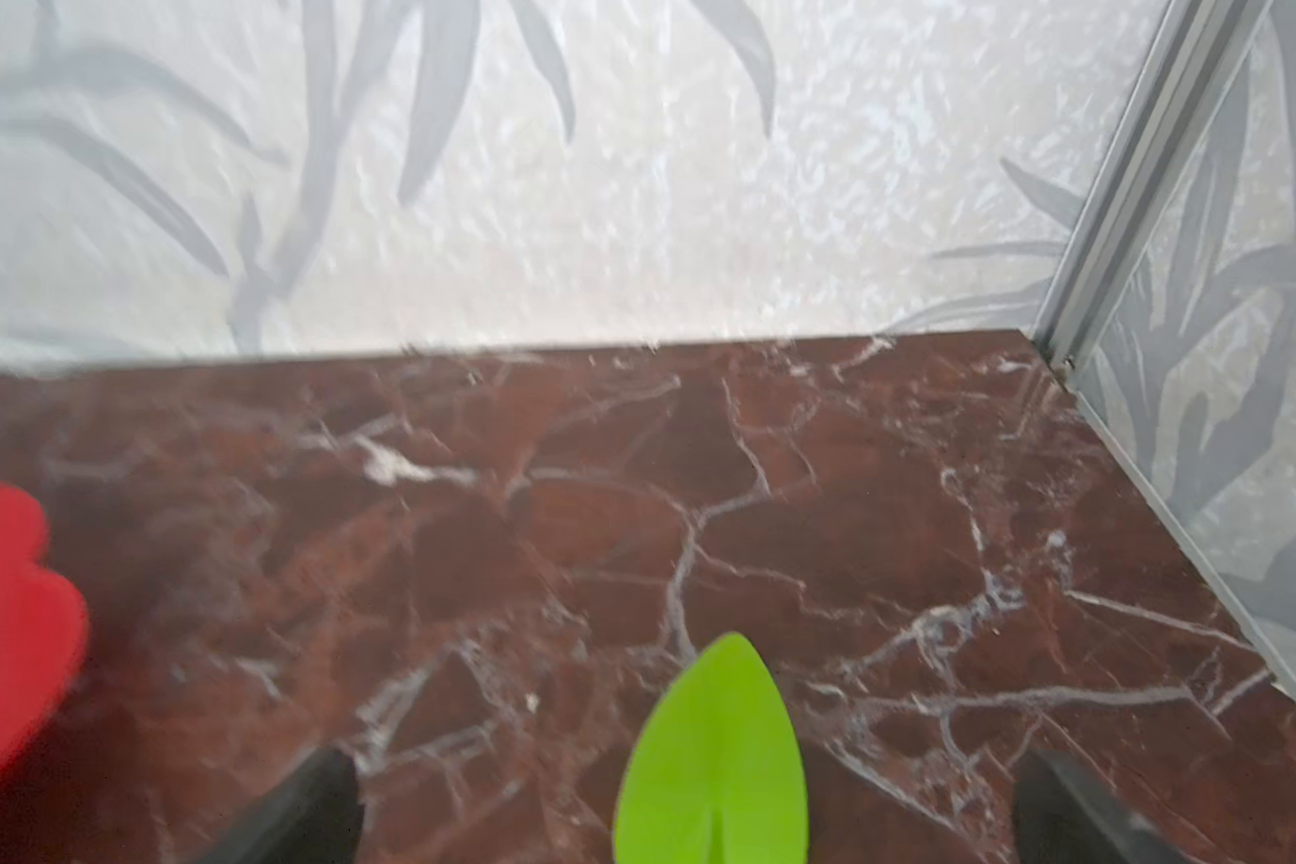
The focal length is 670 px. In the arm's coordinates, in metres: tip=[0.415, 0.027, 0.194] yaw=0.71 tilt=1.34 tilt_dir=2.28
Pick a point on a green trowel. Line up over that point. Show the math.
Green trowel: at (714, 799)
Going straight down, the gripper lands: below the image
Error right in the image ≈ 0.014 m
Error up in the image ≈ 0.066 m
Image right, in the arm's axes = (cos(yaw), sin(yaw)) = (cos(0.71), sin(0.71)) = (0.758, 0.652)
Image up, in the arm's axes = (-sin(yaw), cos(yaw)) = (-0.652, 0.758)
Move = error right × image right + error up × image up = 0.014 × (0.758, 0.652) + 0.066 × (-0.652, 0.758) = (-0.032, 0.059) m
New position = tip + move = (0.415, 0.027) + (-0.032, 0.059) = (0.383, 0.086) m
Distance to move = √((-0.032)² + 0.059²) = 0.067 m
Lined up before moving (within 0.02 m)? 0.067 ≥ 0.02, so no
